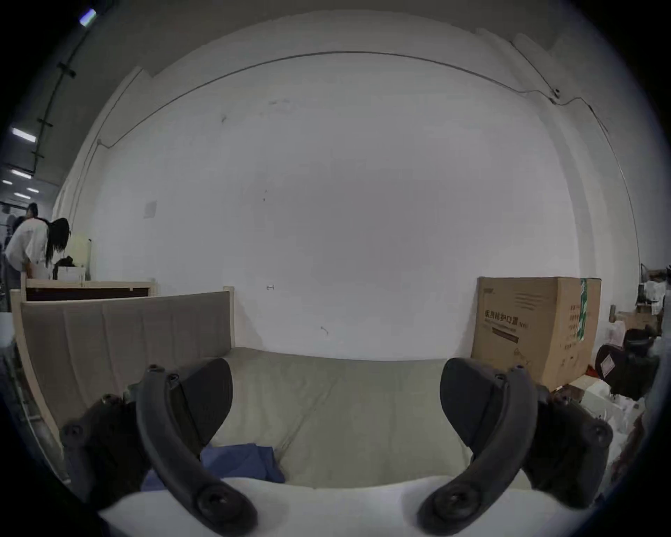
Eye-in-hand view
How far would I have to move to get from the spot at 360,370 to the spot at 380,239 in a straight line?
[1] 0.700 m
[2] 3.193 m
[3] 1.495 m
1
Taking depth into account, what's the distance between the spot at 438,152 and the spot at 392,315?
[1] 1.950 m
[2] 1.082 m
2
In the actual world, the spot at 333,144 is how far from the spot at 223,194?
[1] 0.813 m
[2] 0.230 m
[3] 0.122 m
[4] 0.432 m
1
Which object lies further away from the lens, the spot at 360,370 or the spot at 223,194?
[1] the spot at 223,194
[2] the spot at 360,370
1
From where this photo was taken, how far away is the spot at 439,289?
[1] 1.702 m
[2] 1.036 m
[3] 2.798 m
[4] 4.599 m
2
